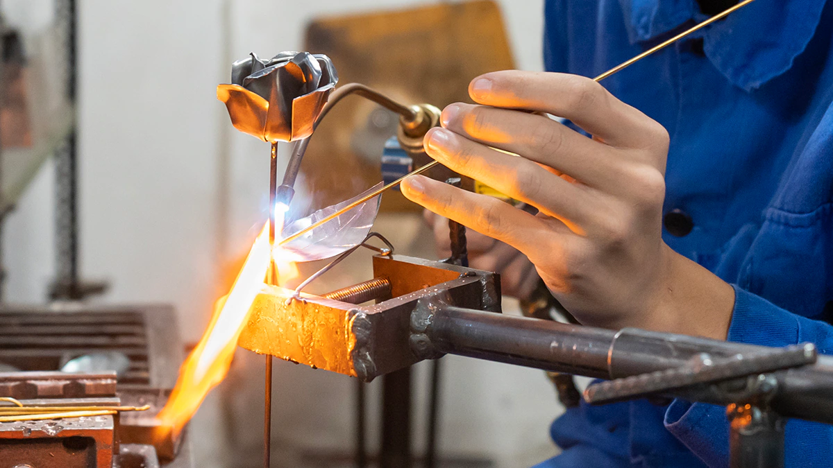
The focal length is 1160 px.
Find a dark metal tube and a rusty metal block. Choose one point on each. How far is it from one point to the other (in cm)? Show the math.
Dark metal tube: at (521, 342), depth ≈ 55.0 cm
Rusty metal block: at (361, 326), depth ≈ 56.5 cm
Gap in the image plane ≈ 7.7 cm
Depth gap = 56.5 - 55.0 = 1.5 cm
Distance = √(gap in the image plane² + depth gap²) = √(7.7² + 1.5²) = 7.8 cm
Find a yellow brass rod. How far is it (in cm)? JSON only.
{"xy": [358, 202], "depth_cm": 65.5}
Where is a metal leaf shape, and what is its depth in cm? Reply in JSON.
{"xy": [332, 230], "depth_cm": 65.7}
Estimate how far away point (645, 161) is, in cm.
61.8
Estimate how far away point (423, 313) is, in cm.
58.5
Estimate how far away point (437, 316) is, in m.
0.583
